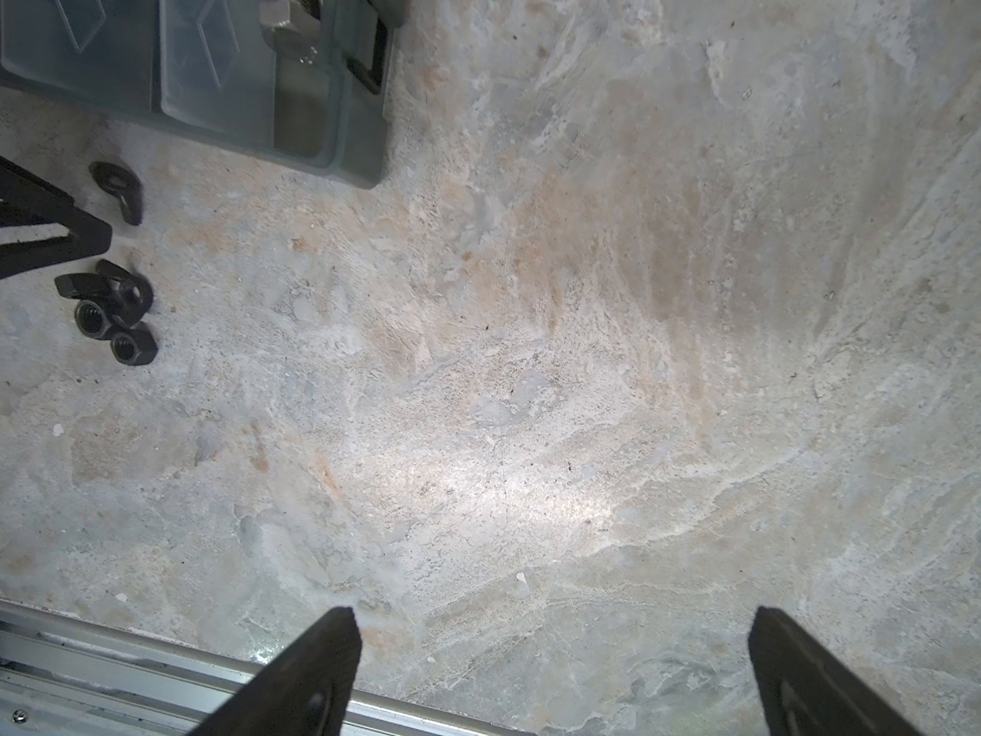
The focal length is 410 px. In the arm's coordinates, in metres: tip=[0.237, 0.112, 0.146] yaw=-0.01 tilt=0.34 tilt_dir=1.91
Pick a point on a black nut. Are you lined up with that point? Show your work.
Black nut: at (132, 343)
Spot straight below the gripper: (577, 453)
Offset right in the image ≈ -0.253 m
Offset up in the image ≈ 0.057 m
Image right, in the arm's axes = (cos(yaw), sin(yaw)) = (cos(-0.01), sin(-0.01)) = (1.000, -0.010)
Image up, in the arm's axes = (-sin(yaw), cos(yaw)) = (0.010, 1.000)
Move = offset right * image right + offset up * image up = -0.253 * (1.000, -0.010) + 0.057 * (0.010, 1.000) = (-0.252, 0.060) m
Target = tip + move = (0.237, 0.112) + (-0.252, 0.060) = (-0.015, 0.172) m
Distance to move = sqrt((-0.252)^2 + 0.060^2) = 0.259 m
Lined up (within 0.02 m)? 0.259 >= 0.02, so no
